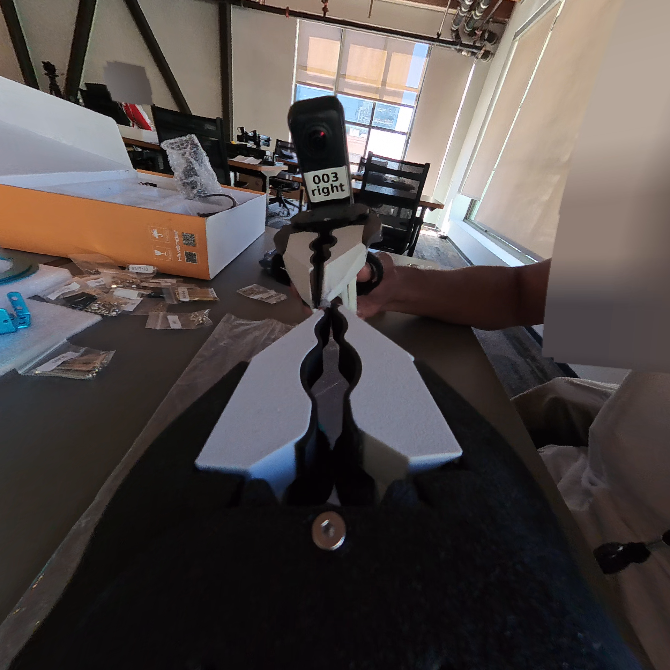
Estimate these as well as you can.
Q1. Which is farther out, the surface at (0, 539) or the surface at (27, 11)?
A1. surface at (27, 11)

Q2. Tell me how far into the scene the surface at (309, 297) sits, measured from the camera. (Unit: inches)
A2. 6.5

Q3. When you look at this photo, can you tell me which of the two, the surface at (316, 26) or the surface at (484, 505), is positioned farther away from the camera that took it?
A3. surface at (316, 26)

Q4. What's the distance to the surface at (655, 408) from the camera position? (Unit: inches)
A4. 10.8

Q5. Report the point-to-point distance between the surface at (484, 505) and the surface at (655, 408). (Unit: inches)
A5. 14.1

